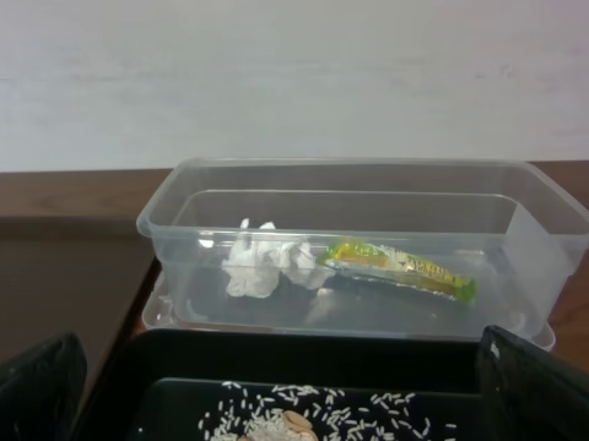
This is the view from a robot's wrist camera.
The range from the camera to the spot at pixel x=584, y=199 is 520mm.
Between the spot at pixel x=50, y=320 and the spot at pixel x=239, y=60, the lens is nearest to the spot at pixel x=50, y=320.
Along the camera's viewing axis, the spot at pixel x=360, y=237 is 269mm out.
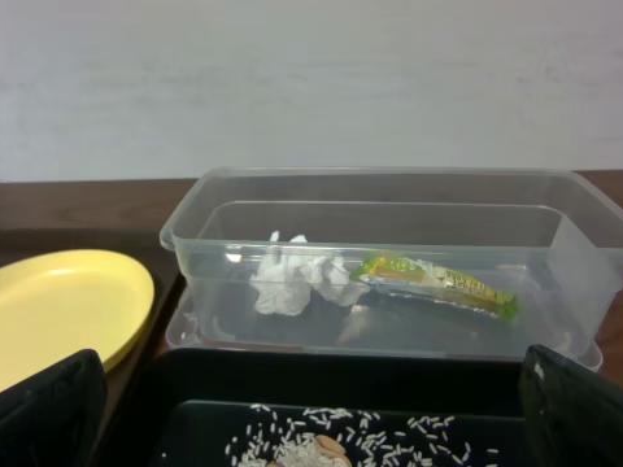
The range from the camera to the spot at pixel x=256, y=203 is 382mm.
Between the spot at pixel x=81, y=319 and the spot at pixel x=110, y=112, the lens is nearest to the spot at pixel x=81, y=319.
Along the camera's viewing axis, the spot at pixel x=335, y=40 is 523mm out.
